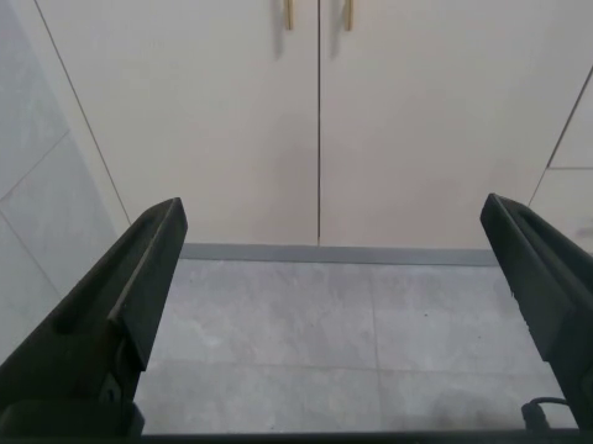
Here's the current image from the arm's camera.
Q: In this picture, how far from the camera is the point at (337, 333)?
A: 88.3 centimeters
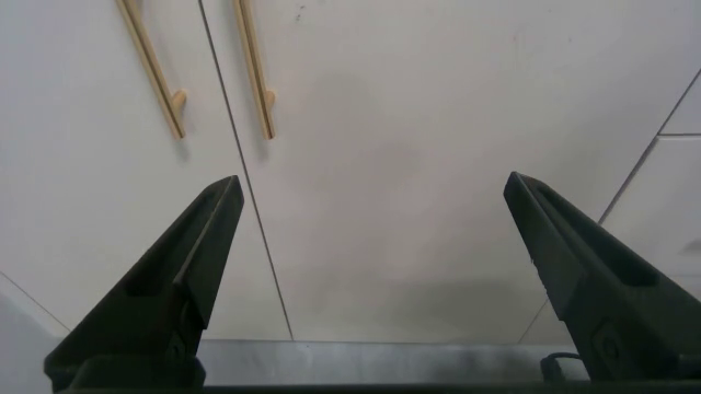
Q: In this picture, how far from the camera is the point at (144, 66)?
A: 26.4 centimeters
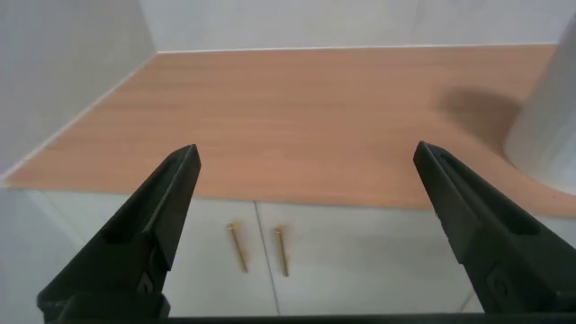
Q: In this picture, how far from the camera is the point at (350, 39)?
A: 83.8 centimeters
